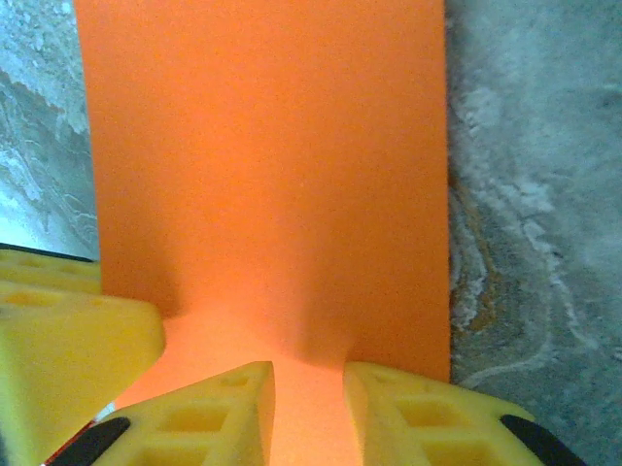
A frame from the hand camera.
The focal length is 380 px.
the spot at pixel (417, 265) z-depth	0.070 metres
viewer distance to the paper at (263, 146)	0.080 metres
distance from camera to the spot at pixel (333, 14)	0.062 metres
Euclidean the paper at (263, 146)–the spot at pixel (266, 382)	0.050 metres
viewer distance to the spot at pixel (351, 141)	0.069 metres
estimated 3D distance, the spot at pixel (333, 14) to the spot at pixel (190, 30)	0.035 metres
